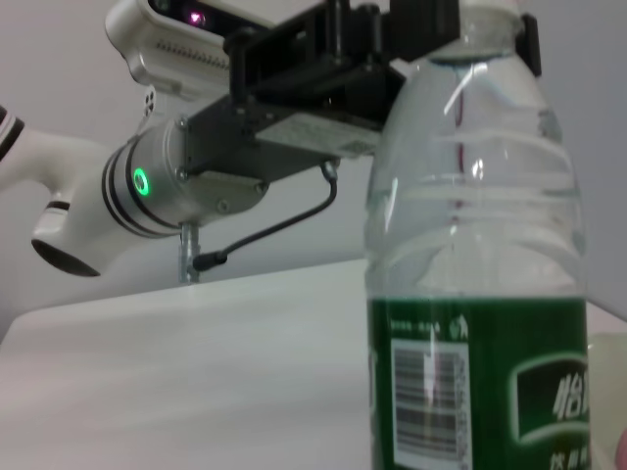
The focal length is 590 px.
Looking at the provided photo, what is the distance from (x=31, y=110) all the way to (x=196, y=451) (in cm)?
46.6

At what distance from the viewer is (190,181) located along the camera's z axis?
0.871 ft

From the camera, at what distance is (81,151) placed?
40.8cm

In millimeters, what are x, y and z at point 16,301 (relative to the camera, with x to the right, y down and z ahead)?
(-354, 75, 697)

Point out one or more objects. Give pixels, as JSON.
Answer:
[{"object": "bottle", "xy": [475, 293]}]

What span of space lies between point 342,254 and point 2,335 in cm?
42.1

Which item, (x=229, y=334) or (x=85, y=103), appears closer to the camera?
(x=229, y=334)

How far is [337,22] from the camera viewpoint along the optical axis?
15.8cm

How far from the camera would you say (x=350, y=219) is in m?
0.802

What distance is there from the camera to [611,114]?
1.872ft

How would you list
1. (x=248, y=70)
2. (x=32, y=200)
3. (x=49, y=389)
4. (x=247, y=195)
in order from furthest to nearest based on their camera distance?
(x=32, y=200) > (x=49, y=389) > (x=247, y=195) > (x=248, y=70)

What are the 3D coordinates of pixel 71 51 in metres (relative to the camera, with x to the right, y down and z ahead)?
(-0.282, -0.210, 0.679)

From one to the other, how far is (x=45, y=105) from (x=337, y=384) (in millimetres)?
471

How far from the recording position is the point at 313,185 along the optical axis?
774 millimetres

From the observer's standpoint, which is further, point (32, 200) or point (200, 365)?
point (32, 200)

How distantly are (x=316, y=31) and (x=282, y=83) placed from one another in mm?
21

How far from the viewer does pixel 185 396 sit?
48.9cm

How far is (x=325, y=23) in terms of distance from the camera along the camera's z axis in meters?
0.160
